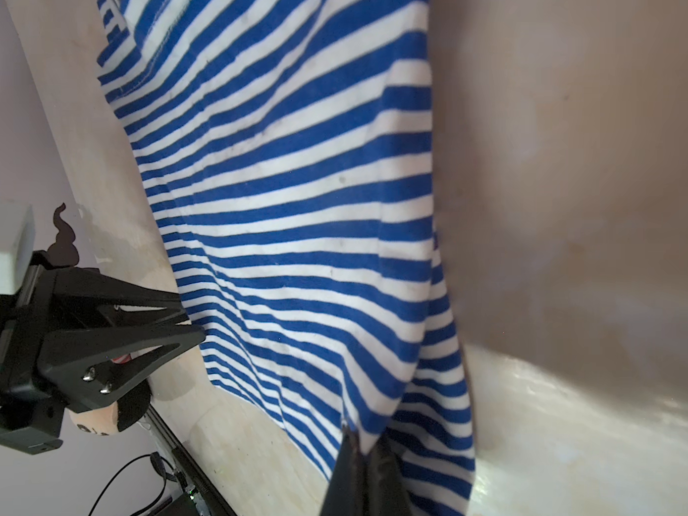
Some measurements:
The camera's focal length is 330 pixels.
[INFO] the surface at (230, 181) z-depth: 14 cm.
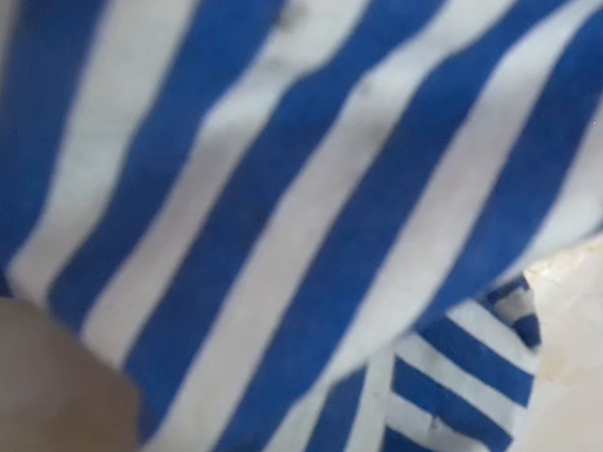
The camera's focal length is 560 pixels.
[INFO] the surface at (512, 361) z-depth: 9 cm.
